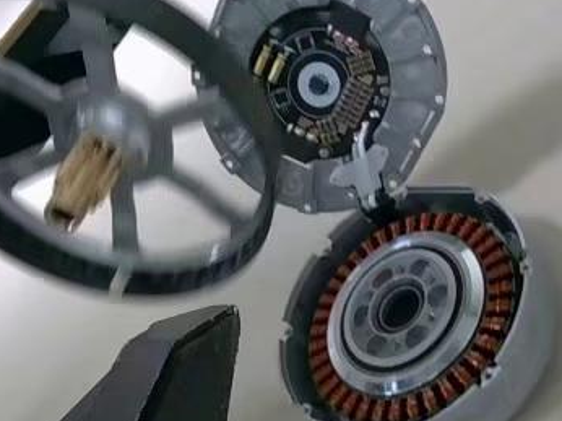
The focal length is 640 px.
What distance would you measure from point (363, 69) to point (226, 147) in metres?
0.058

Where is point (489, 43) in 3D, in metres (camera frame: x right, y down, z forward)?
(0.090, -0.072, 0.270)

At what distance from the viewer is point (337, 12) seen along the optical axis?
0.217 meters

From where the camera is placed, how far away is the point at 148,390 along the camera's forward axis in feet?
0.237

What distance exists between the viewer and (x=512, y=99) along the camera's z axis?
0.795ft

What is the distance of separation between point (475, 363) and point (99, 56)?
12.2 centimetres

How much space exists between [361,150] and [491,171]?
5.0 cm

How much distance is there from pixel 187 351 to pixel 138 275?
96 mm

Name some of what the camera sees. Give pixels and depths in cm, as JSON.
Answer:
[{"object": "lid", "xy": [324, 73], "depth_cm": 22.5}, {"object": "rotor", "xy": [104, 163], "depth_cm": 15.2}]

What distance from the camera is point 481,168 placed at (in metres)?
0.234

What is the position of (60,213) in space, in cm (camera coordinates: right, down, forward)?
(-5.2, 0.1, 15.6)

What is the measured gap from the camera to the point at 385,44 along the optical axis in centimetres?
21.2

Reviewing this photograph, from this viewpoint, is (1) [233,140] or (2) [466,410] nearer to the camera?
(2) [466,410]

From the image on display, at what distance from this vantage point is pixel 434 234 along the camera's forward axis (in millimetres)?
205

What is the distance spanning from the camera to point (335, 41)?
0.221 metres

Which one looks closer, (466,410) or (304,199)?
(466,410)

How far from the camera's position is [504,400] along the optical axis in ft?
0.536

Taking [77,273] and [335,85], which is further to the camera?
[335,85]
